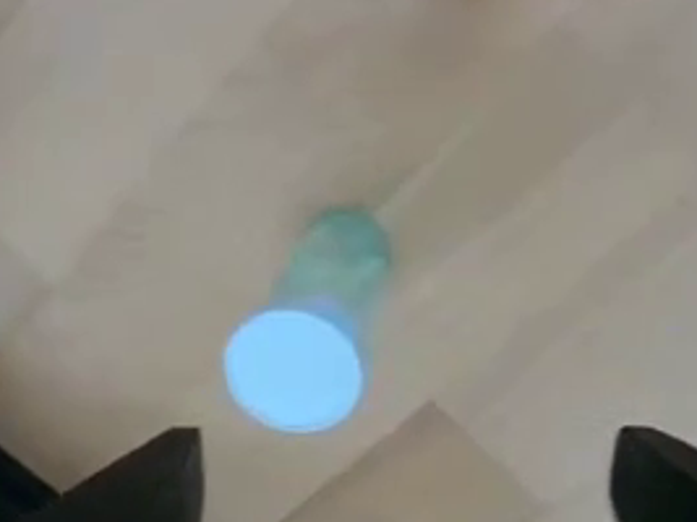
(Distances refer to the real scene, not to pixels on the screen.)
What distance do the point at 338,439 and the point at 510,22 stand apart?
11.7 cm

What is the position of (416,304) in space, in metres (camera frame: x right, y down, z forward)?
(0.017, 0.011, 0.214)

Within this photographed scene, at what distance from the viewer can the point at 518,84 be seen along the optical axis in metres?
0.191

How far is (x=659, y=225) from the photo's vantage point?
0.198 m

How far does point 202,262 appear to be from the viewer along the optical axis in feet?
0.714

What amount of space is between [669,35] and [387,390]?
0.108 metres

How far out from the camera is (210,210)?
8.35 inches

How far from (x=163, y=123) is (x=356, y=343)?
8.5cm

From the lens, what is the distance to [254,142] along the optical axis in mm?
204

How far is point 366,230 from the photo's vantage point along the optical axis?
20.6 centimetres

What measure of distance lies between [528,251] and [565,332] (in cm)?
2.4

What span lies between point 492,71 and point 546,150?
0.071ft

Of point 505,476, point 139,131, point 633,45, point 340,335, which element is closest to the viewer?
point 340,335

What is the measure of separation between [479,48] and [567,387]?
0.288 ft

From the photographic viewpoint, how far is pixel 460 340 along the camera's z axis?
21.6 cm

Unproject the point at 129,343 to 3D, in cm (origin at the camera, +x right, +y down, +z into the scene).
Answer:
(-6.1, 2.3, 23.0)

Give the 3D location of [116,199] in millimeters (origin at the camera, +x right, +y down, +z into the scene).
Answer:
(-59, -15, 215)

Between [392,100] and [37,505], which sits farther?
[37,505]

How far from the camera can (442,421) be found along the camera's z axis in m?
0.226

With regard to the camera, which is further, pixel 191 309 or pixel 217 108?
pixel 191 309

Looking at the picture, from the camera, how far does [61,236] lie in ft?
0.723

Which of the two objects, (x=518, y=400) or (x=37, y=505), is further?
(x=37, y=505)

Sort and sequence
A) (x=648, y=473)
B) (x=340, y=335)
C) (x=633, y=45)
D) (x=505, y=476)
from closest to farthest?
(x=648, y=473) < (x=340, y=335) < (x=633, y=45) < (x=505, y=476)
